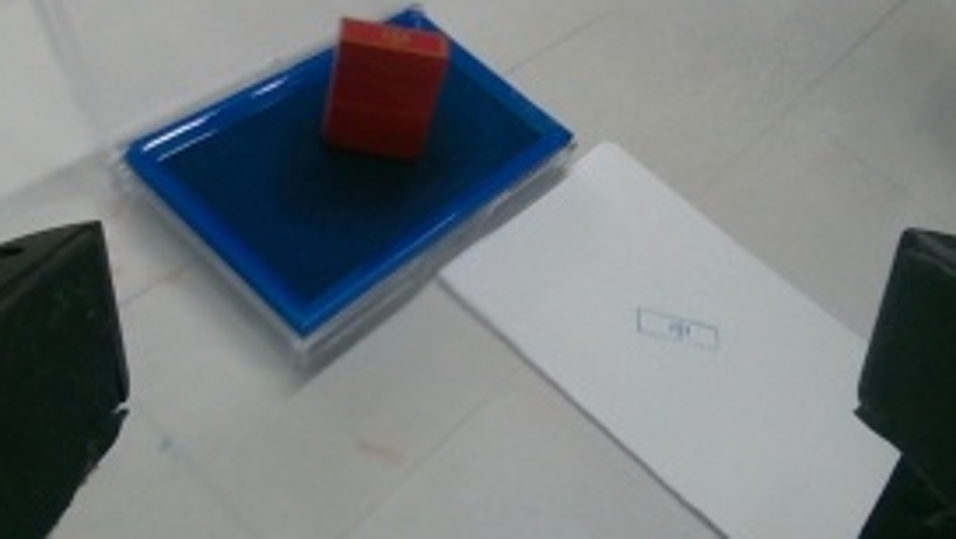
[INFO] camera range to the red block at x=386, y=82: 23.0 centimetres.
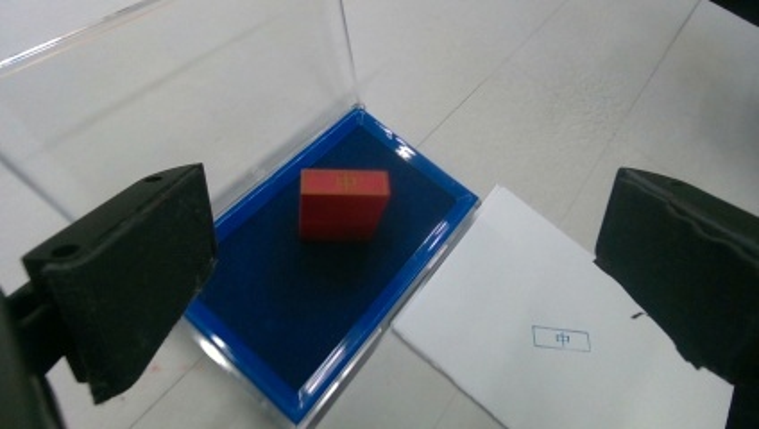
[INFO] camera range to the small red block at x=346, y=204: 14.9 centimetres.
